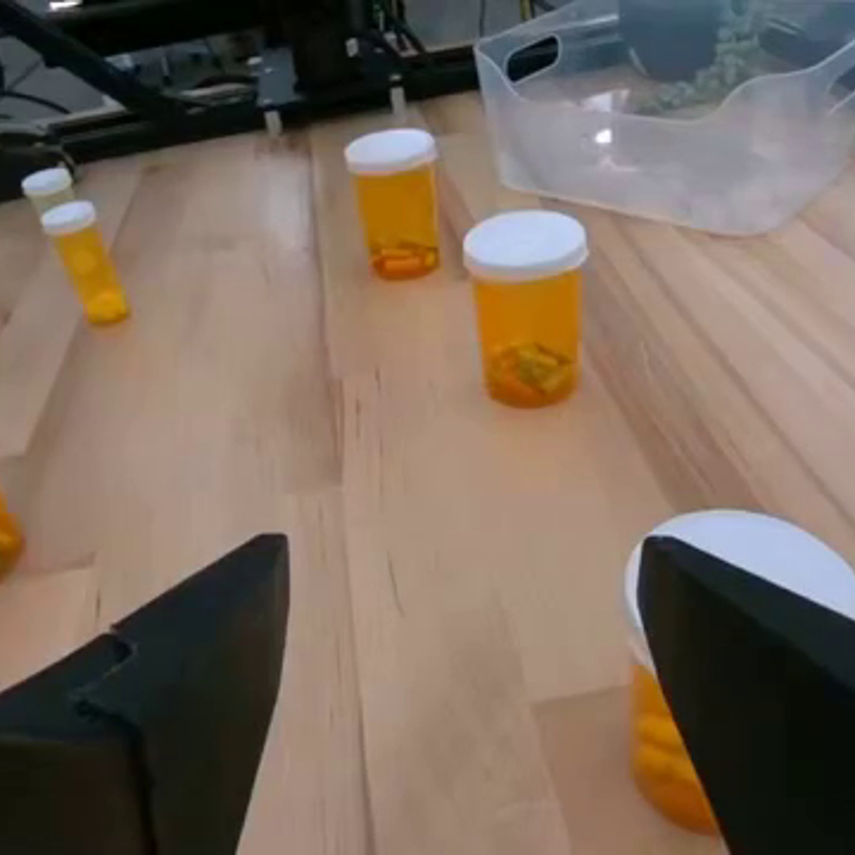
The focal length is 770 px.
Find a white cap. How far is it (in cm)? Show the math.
Position in the image: (526, 245)
Edge pixels: (463, 251), (586, 240)
Size in the image = √((586 - 463)² + (251 - 240)²) = 123 px
True size ≈ 4.4 cm
Depth = focal length × true size / size in the image = 770 × 4.4 / 123 = 27.5 cm
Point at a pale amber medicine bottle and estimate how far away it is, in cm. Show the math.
Position in the image: (393, 155)
Edge pixels: (390, 131), (394, 279)
Size in the image = √((394 - 390)² + (279 - 131)²) = 148 px
True size ≈ 7.3 cm
Depth = focal length × true size / size in the image = 770 × 7.3 / 148 = 38.0 cm
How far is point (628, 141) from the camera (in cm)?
40.4
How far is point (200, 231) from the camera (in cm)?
50.3
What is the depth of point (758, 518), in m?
0.17
